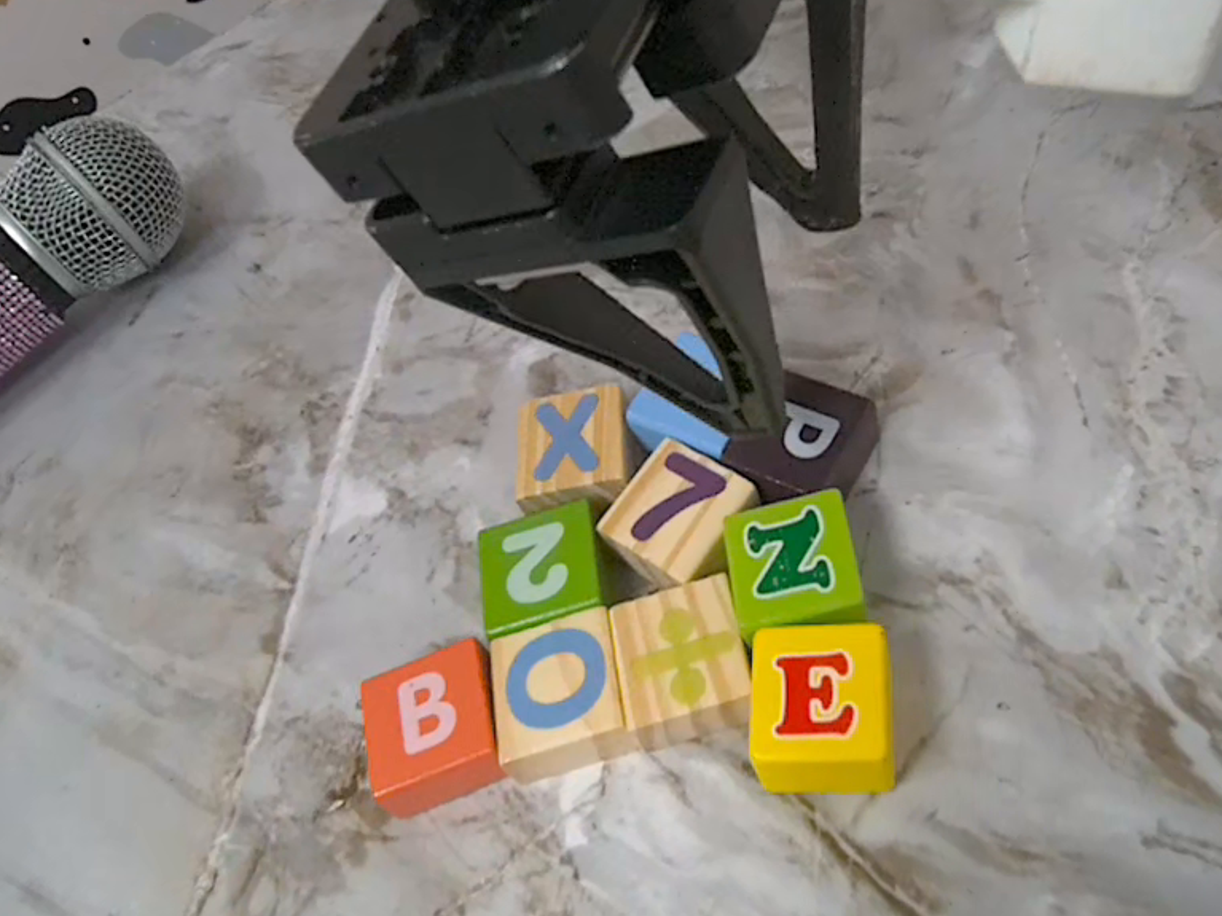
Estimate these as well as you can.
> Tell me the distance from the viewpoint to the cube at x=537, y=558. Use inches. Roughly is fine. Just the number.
10
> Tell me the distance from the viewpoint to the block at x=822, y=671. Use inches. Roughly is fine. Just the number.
9
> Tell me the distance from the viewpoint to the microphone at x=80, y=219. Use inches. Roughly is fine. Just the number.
13
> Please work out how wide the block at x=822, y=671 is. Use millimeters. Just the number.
29
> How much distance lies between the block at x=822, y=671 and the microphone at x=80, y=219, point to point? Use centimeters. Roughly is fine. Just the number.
28
